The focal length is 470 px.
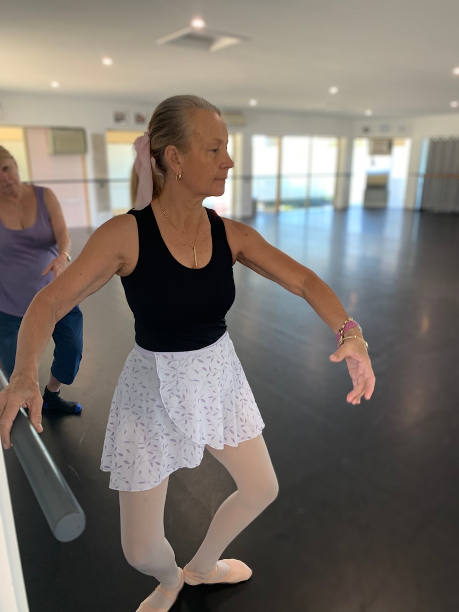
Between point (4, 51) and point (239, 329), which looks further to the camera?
point (4, 51)

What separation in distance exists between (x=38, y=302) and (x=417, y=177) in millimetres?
15109

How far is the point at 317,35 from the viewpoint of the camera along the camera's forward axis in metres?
4.62

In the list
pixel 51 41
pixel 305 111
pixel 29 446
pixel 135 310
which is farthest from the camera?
pixel 305 111

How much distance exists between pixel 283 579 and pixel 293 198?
13142 millimetres

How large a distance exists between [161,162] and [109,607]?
4.65ft

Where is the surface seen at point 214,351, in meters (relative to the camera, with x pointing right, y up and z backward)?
(-0.04, -0.12, -1.23)

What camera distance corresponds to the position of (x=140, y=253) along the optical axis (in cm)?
110

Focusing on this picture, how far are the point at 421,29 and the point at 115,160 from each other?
295 inches

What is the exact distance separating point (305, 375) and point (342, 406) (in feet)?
1.43

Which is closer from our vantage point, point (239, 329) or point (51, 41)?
point (239, 329)

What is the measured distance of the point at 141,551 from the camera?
4.00 feet

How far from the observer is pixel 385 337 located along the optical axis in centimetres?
402

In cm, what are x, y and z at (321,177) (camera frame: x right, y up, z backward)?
(282, 394, -1442)

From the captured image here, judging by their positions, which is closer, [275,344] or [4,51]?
[275,344]

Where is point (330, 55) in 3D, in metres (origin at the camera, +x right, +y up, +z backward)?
(1.18, 2.92, -5.47)

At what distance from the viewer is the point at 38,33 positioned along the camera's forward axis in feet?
14.9

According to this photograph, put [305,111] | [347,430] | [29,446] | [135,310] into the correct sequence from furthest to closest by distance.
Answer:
[305,111], [347,430], [135,310], [29,446]

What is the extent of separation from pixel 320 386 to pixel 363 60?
452 cm

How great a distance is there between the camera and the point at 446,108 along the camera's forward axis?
11.4m

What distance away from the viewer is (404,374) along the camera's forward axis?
132 inches

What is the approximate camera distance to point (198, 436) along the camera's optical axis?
1221 millimetres

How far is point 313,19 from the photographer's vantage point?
13.5 ft
